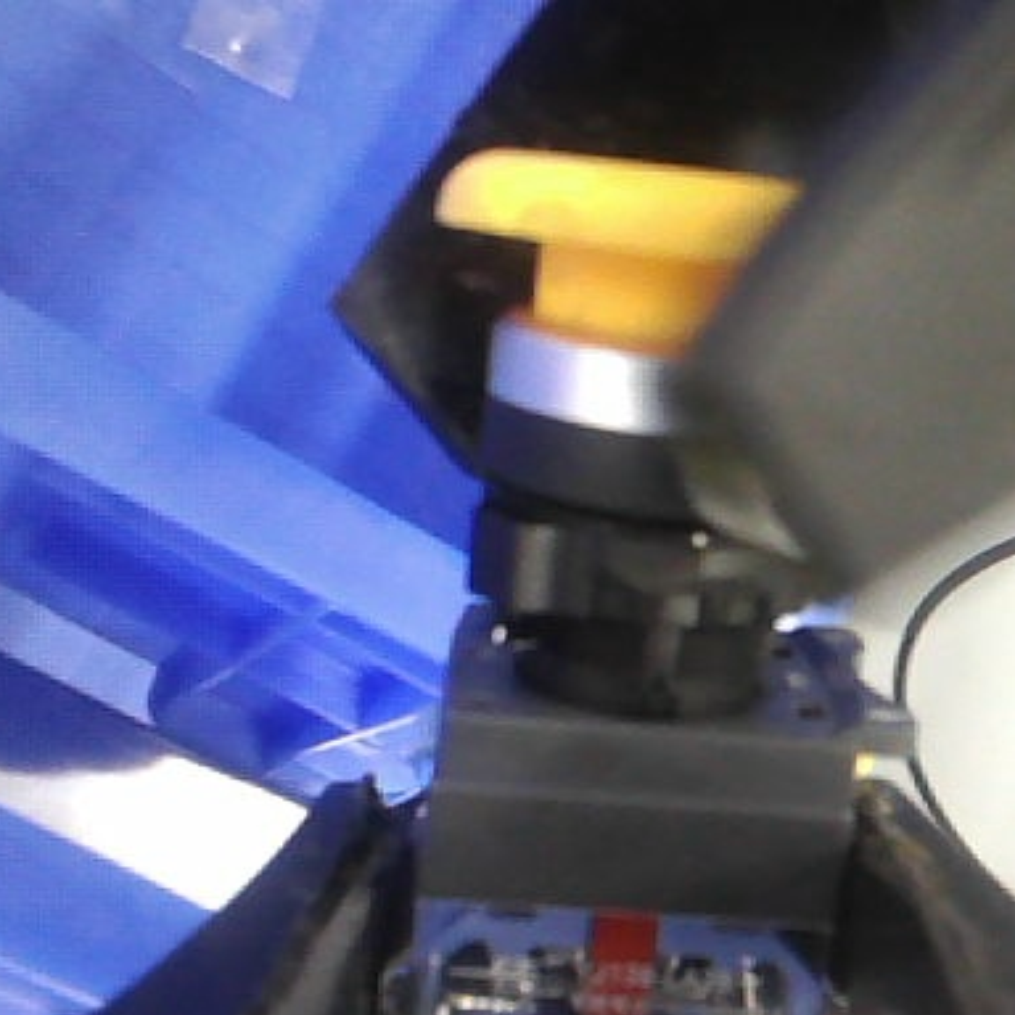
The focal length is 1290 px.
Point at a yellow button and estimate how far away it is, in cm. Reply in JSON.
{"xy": [643, 244], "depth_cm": 8.6}
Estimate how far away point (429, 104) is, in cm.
37.7
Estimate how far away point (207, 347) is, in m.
0.33
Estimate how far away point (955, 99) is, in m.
0.07
